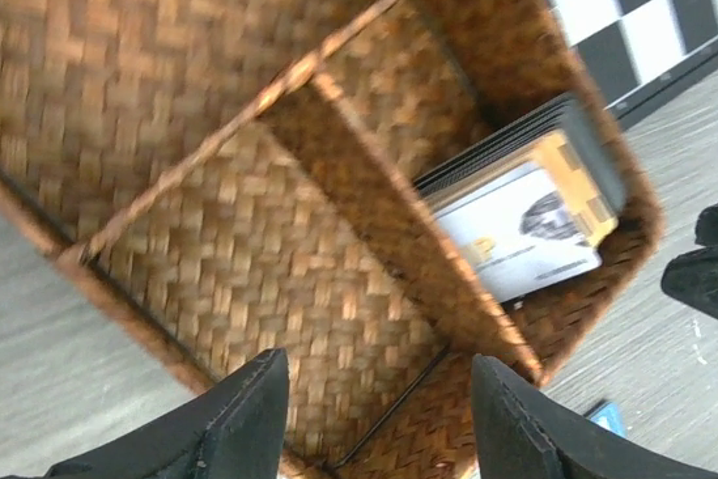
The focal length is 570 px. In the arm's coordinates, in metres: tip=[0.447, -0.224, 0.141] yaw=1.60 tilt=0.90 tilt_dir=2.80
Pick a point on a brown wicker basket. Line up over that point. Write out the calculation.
Brown wicker basket: pixel (196, 122)
Spot straight below the gripper: (268, 319)
Offset right in the image ≈ -0.031 m
Offset up in the image ≈ 0.085 m
Image right, in the arm's axes = (cos(yaw), sin(yaw)) = (cos(1.60), sin(1.60)) = (-0.029, 1.000)
Image up, in the arm's axes = (-sin(yaw), cos(yaw)) = (-1.000, -0.029)
Move = offset right × image right + offset up × image up = -0.031 × (-0.029, 1.000) + 0.085 × (-1.000, -0.029) = (-0.084, -0.033) m
New position = tip + move = (0.447, -0.224) + (-0.084, -0.033) = (0.363, -0.257) m
Length of the move = √((-0.084)² + (-0.033)²) = 0.090 m
Lined up before the move (within 0.02 m)? 0.090 ≥ 0.02, so no
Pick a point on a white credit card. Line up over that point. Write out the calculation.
White credit card: pixel (512, 229)
Spot straight below the gripper: (268, 319)
Offset right in the image ≈ 0.093 m
Offset up in the image ≈ 0.041 m
Image right, in the arm's axes = (cos(yaw), sin(yaw)) = (cos(1.60), sin(1.60)) = (-0.029, 1.000)
Image up, in the arm's axes = (-sin(yaw), cos(yaw)) = (-1.000, -0.029)
Move = offset right × image right + offset up × image up = 0.093 × (-0.029, 1.000) + 0.041 × (-1.000, -0.029) = (-0.044, 0.092) m
New position = tip + move = (0.447, -0.224) + (-0.044, 0.092) = (0.403, -0.132) m
Length of the move = √((-0.044)² + 0.092²) = 0.102 m
Lined up before the move (within 0.02 m)? 0.102 ≥ 0.02, so no
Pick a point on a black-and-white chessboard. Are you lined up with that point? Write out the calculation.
Black-and-white chessboard: pixel (654, 29)
Spot straight below the gripper: (268, 319)
Offset right in the image ≈ 0.192 m
Offset up in the image ≈ 0.148 m
Image right, in the arm's axes = (cos(yaw), sin(yaw)) = (cos(1.60), sin(1.60)) = (-0.029, 1.000)
Image up, in the arm's axes = (-sin(yaw), cos(yaw)) = (-1.000, -0.029)
Move = offset right × image right + offset up × image up = 0.192 × (-0.029, 1.000) + 0.148 × (-1.000, -0.029) = (-0.154, 0.188) m
New position = tip + move = (0.447, -0.224) + (-0.154, 0.188) = (0.293, -0.036) m
Length of the move = √((-0.154)² + 0.188²) = 0.243 m
Lined up (within 0.02 m)? 0.243 ≥ 0.02, so no
